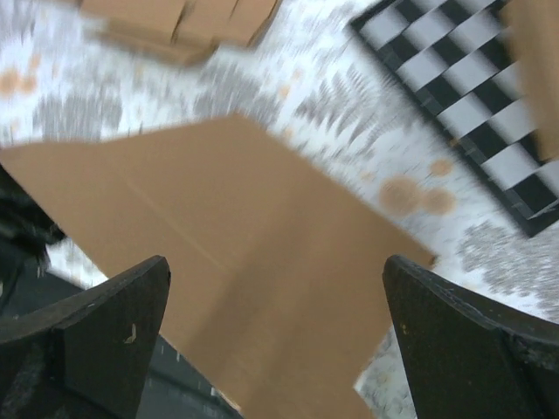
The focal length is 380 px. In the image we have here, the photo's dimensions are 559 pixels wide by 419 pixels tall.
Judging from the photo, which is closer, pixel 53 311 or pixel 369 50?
pixel 53 311

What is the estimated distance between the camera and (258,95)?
48.5 cm

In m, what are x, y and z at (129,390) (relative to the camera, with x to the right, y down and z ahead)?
(-0.044, 0.053, 0.108)

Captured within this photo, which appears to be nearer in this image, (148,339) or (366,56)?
(148,339)

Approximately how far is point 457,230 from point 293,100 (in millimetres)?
245

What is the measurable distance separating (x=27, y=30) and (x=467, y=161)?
2.215 feet

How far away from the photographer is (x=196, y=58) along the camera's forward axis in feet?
1.62

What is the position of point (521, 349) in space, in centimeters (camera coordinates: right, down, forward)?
(4.1, 2.4, 6.4)

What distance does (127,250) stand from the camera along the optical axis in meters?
0.22

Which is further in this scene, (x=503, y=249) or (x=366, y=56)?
(x=366, y=56)

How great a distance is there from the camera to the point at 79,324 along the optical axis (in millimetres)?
82

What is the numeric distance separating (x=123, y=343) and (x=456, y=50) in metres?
0.45

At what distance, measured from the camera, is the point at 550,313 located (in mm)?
369

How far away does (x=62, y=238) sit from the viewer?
1.065 ft

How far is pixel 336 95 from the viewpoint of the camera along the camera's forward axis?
462 millimetres

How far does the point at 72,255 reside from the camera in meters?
0.50

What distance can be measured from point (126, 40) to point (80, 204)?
1.274ft
